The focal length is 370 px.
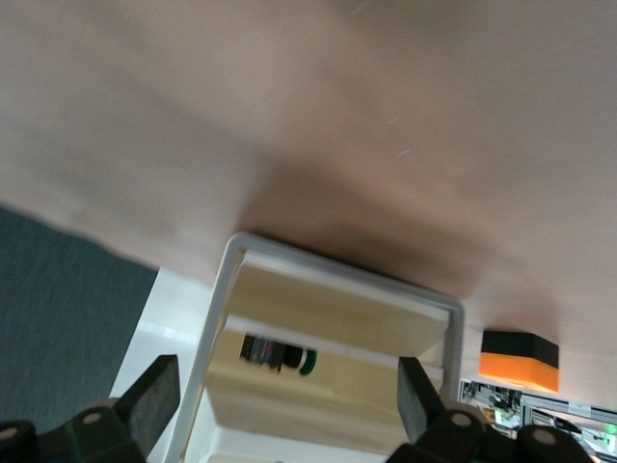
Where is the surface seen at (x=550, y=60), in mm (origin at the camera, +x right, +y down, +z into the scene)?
(84, -62, 130)

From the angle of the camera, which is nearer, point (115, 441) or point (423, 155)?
point (115, 441)

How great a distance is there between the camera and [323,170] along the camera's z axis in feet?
0.79

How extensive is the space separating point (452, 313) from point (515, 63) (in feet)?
1.15

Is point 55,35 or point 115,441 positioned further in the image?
point 55,35

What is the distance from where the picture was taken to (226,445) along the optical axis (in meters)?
0.27

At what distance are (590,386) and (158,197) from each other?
92.1 cm

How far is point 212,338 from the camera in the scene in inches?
13.62

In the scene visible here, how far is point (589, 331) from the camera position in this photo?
1.383 ft

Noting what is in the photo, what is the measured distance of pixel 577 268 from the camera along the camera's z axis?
10.95 inches

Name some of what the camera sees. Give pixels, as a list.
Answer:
- beige drawer fronts (333,313)

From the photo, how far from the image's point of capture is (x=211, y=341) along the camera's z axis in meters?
0.34

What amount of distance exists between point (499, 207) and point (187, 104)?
19.5 cm

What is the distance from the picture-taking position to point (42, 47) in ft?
0.64

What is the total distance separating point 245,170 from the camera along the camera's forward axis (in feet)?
0.87

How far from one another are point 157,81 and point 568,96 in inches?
7.50

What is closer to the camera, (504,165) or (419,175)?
(504,165)

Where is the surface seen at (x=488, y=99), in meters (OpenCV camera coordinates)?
(0.073, -0.056, 0.153)
